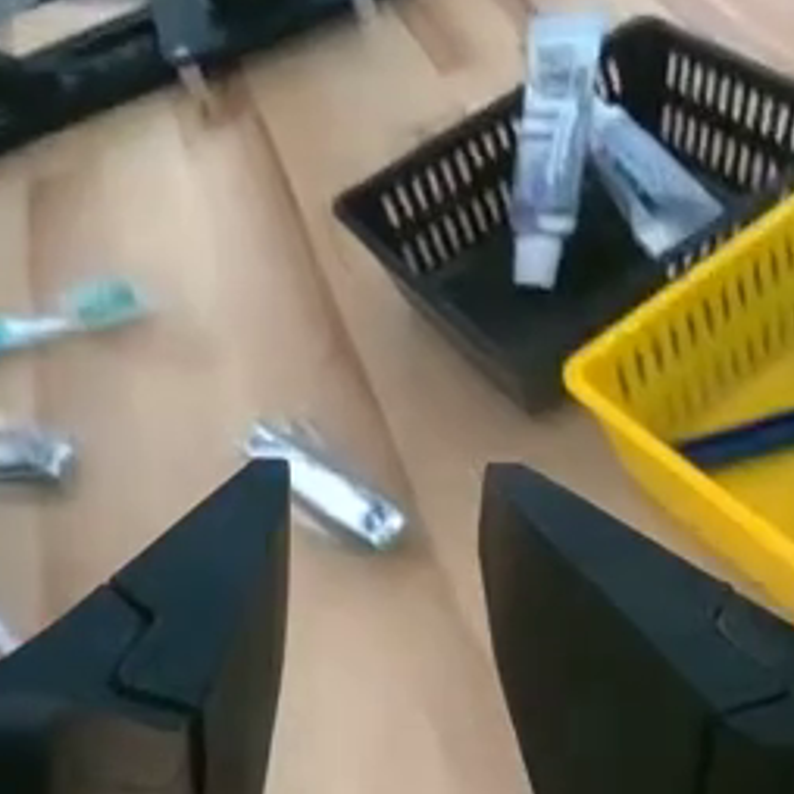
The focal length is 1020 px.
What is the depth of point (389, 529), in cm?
32.7
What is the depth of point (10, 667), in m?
0.06
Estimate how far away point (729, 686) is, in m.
0.06
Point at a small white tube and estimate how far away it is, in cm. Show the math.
Position in the image: (561, 48)
Edge pixels: (530, 287), (569, 18)
Size in the image = sqrt((569 - 530)**2 + (287 - 18)**2) = 272 px
Actual size ~ 10.1 cm
Distance = focal length * actual size / size in the image = 1020 * 10.1 / 272 = 37.9 cm
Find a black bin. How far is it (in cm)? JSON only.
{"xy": [748, 126], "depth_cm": 37.9}
